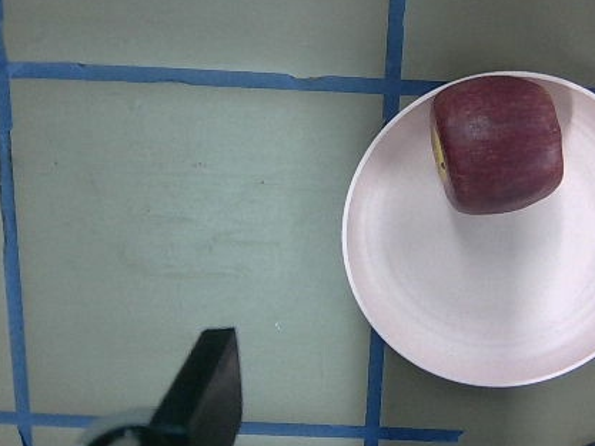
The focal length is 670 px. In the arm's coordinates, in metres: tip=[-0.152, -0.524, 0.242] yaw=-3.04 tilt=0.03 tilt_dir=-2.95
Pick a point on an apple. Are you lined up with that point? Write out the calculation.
Apple: at (497, 131)
Spot straight below the gripper: (403, 162)
Gap right in the image ≈ 0.046 m
Gap up in the image ≈ 0.026 m
Image right, in the arm's axes = (cos(yaw), sin(yaw)) = (cos(-3.04), sin(-3.04)) = (-0.995, -0.101)
Image up, in the arm's axes = (-sin(yaw), cos(yaw)) = (0.101, -0.995)
Move = gap right · image right + gap up · image up = 0.046 · (-0.995, -0.101) + 0.026 · (0.101, -0.995) = (-0.043, -0.031) m
New position = tip + move = (-0.152, -0.524) + (-0.043, -0.031) = (-0.195, -0.555) m
Length of the move = √((-0.043)² + (-0.031)²) = 0.053 m
Lined up (within 0.02 m)? 0.053 ≥ 0.02, so no
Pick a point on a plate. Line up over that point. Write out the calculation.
Plate: at (494, 299)
Spot straight below the gripper: (403, 162)
Gap right in the image ≈ 0.059 m
Gap up in the image ≈ -0.095 m
Image right, in the arm's axes = (cos(yaw), sin(yaw)) = (cos(-3.04), sin(-3.04)) = (-0.995, -0.101)
Image up, in the arm's axes = (-sin(yaw), cos(yaw)) = (0.101, -0.995)
Move = gap right · image right + gap up · image up = 0.059 · (-0.995, -0.101) + (-0.095) · (0.101, -0.995) = (-0.068, 0.089) m
New position = tip + move = (-0.152, -0.524) + (-0.068, 0.089) = (-0.220, -0.435) m
Length of the move = √((-0.068)² + 0.089²) = 0.112 m
Lined up already (within 0.02 m)? 0.112 ≥ 0.02, so no
